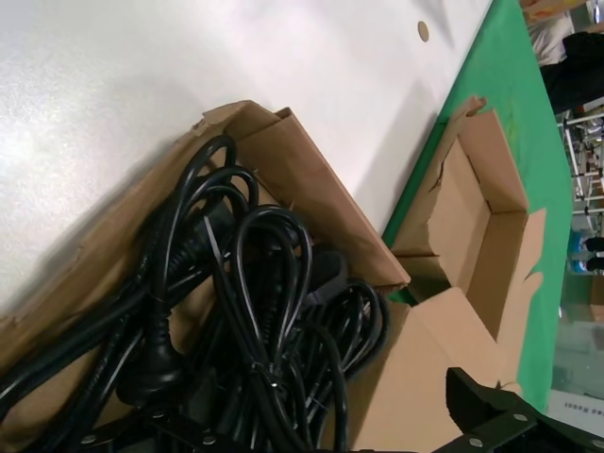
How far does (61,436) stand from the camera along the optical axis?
0.544ft

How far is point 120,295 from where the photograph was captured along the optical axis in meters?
0.187

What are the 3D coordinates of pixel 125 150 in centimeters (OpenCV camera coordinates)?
(-10.1, -4.5, 20.9)

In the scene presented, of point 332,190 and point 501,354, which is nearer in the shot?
point 332,190

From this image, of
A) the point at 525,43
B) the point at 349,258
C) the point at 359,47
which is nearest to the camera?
the point at 349,258

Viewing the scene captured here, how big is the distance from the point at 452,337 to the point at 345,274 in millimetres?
153

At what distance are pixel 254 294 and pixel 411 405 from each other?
0.179 m

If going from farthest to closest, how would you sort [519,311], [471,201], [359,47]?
1. [519,311]
2. [471,201]
3. [359,47]

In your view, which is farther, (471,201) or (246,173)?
(471,201)

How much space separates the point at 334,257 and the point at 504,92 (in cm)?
58.1

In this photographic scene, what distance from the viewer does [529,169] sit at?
28.38 inches

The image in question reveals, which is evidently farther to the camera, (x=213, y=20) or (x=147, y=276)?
(x=213, y=20)

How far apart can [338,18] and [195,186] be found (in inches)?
9.86

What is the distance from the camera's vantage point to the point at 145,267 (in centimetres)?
19.2

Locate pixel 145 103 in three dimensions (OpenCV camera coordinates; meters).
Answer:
(-0.094, -0.075, 0.219)

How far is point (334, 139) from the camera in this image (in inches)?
13.26

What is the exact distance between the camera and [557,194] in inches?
33.38

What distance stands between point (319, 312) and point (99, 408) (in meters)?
0.136

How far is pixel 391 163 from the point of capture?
1.301ft

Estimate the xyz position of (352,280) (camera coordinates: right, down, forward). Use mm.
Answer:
(34, 37, 262)

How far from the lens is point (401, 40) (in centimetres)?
43.2

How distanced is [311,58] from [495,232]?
14.81 inches

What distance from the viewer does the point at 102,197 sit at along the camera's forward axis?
7.84 inches
